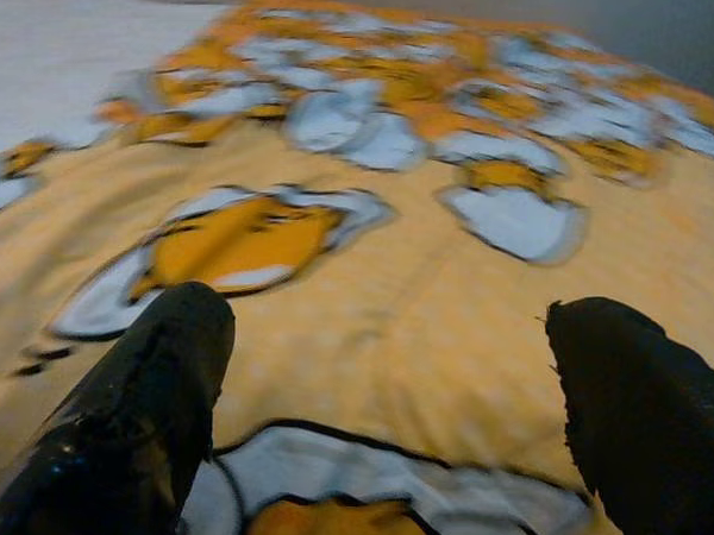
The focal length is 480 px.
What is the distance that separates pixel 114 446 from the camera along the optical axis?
0.06m

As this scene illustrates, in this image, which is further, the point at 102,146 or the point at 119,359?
the point at 102,146

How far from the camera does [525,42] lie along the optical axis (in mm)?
965

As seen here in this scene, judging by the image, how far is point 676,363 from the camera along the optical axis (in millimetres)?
71

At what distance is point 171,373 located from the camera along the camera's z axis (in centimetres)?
7.1

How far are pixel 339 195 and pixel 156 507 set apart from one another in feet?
1.24

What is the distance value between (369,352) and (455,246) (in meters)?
0.13

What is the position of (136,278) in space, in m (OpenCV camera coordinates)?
(-0.150, 0.008, 0.326)

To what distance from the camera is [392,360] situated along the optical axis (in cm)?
31.3

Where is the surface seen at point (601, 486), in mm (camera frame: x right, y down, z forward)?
(42, 38, 83)

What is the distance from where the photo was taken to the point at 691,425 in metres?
0.06

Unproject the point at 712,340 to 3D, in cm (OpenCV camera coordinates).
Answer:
(24.9, 5.1, 33.7)

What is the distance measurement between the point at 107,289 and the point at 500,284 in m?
0.28

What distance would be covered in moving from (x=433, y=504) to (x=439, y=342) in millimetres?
99

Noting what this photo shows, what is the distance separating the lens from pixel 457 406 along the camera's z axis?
30.2 centimetres

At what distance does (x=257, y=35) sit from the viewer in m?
0.89

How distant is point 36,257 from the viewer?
1.073 ft

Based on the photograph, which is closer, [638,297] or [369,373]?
[369,373]

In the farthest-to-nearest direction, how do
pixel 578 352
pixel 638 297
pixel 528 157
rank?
pixel 528 157 > pixel 638 297 > pixel 578 352

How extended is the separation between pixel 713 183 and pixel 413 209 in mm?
341

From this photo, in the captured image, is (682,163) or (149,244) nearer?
(149,244)

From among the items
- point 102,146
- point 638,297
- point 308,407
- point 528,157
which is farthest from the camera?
point 528,157

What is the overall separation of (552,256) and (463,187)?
0.373ft
